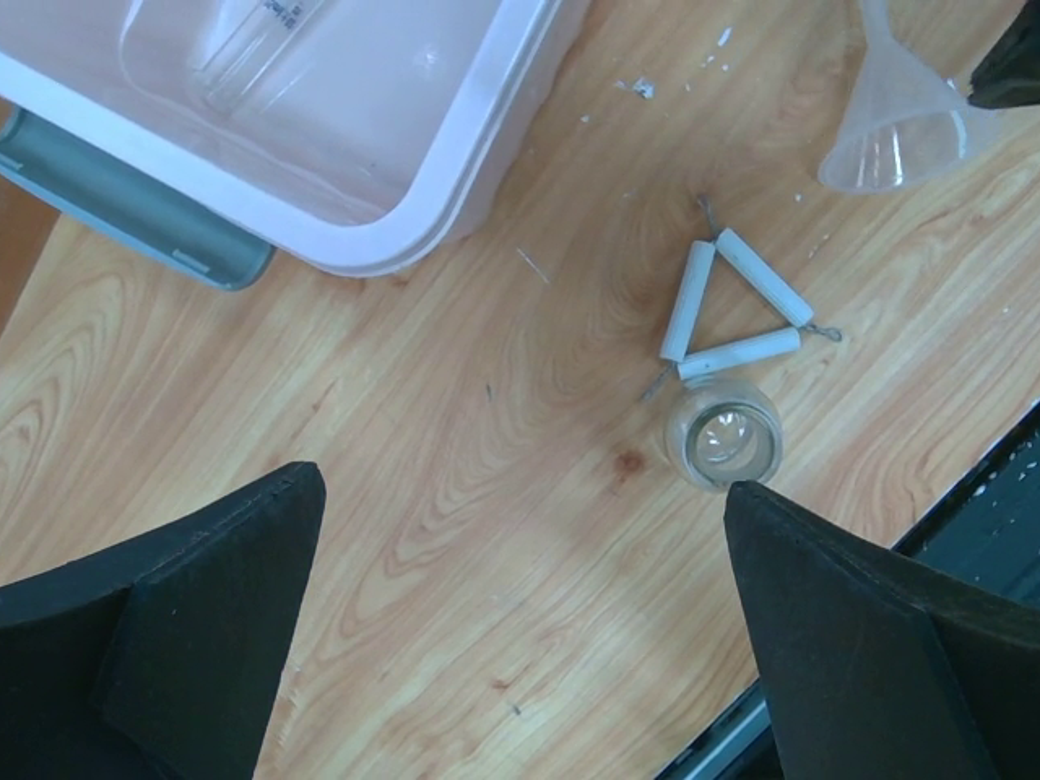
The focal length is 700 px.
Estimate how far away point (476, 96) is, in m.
0.186
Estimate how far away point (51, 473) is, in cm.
37.9
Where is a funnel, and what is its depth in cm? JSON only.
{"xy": [910, 134], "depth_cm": 30.3}
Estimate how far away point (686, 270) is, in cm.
31.3
